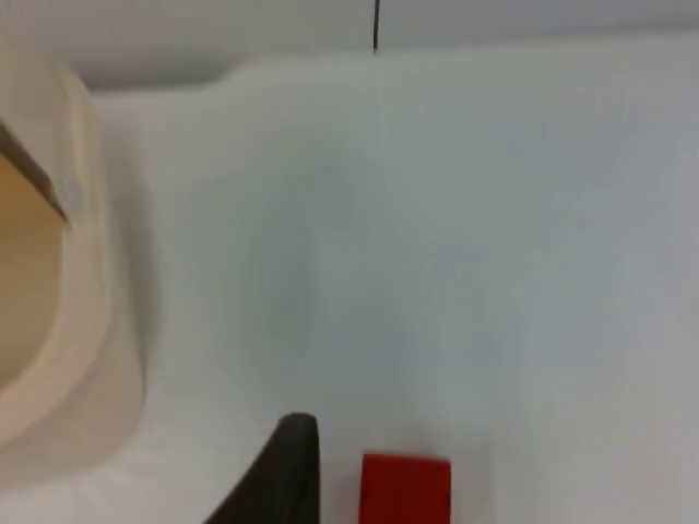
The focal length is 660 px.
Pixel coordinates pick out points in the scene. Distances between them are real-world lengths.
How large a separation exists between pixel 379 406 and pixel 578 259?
18.6cm

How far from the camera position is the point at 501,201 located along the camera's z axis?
1.690ft

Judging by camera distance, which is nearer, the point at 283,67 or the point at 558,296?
the point at 558,296

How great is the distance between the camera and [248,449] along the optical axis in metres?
0.42

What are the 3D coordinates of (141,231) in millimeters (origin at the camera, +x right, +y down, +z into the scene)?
(-155, -37, 502)

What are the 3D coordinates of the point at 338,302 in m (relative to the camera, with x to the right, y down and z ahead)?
(-0.007, 0.016, 0.471)

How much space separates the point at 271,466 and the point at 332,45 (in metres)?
0.55

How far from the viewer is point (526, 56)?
23.46 inches

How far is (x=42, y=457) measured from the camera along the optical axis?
0.36 metres

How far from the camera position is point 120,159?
1.764 feet

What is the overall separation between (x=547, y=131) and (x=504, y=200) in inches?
3.25

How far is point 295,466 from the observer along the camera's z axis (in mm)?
93

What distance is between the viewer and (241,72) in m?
0.59

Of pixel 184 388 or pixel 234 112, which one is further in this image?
pixel 234 112

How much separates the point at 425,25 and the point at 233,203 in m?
0.24

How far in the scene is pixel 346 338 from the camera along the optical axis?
1.497 ft

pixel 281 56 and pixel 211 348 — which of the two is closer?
pixel 211 348
